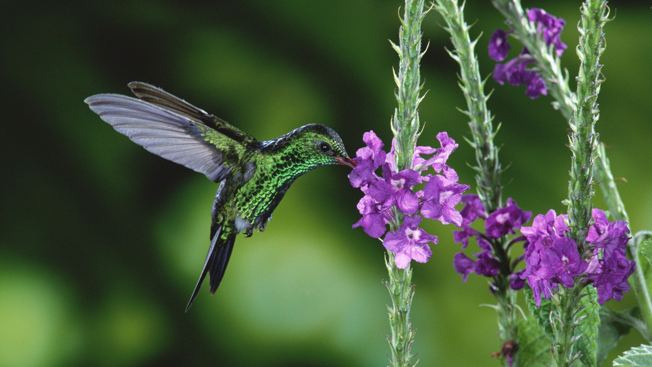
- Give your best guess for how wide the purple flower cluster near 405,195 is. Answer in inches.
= 1.3
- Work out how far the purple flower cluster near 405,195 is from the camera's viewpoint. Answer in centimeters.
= 23.1
